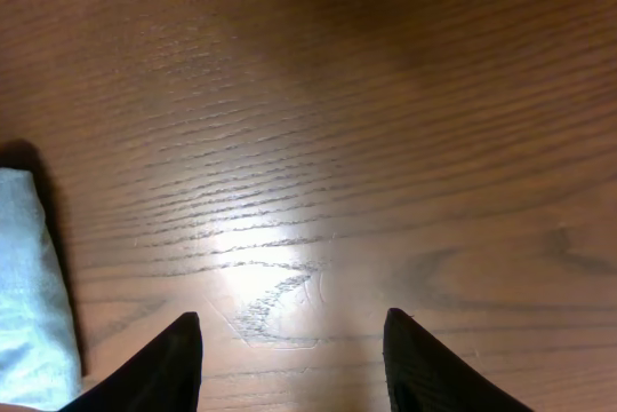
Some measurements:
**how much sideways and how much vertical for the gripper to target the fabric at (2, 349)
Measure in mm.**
181 millimeters left, 108 millimeters down

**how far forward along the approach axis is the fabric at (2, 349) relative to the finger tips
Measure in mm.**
99 millimeters

